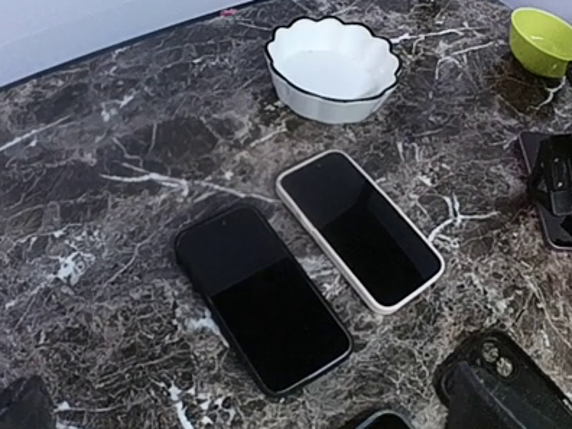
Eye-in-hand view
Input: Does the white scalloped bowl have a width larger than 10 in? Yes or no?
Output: No
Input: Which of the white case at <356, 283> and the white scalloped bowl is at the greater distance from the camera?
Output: The white scalloped bowl
